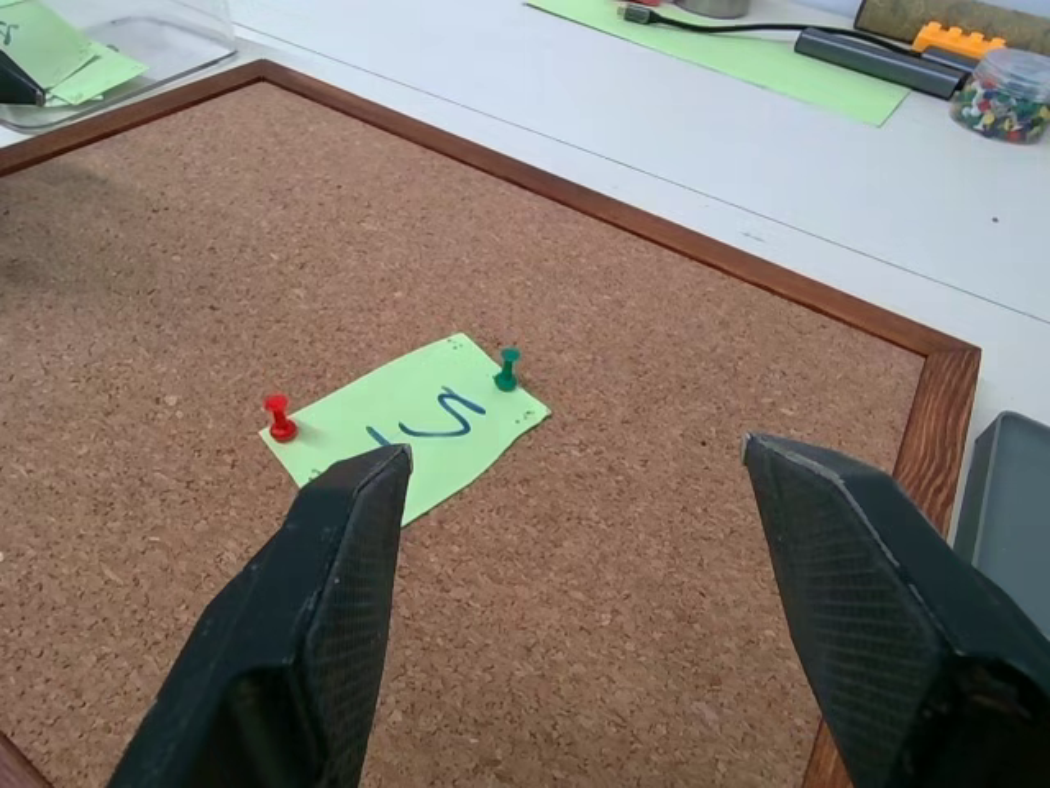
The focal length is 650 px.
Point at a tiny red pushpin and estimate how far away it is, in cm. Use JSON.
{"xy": [278, 417], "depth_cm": 18.6}
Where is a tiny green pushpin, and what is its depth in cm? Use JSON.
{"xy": [507, 366], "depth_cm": 21.0}
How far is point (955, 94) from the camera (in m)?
0.456
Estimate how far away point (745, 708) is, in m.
0.151
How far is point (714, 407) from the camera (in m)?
0.218
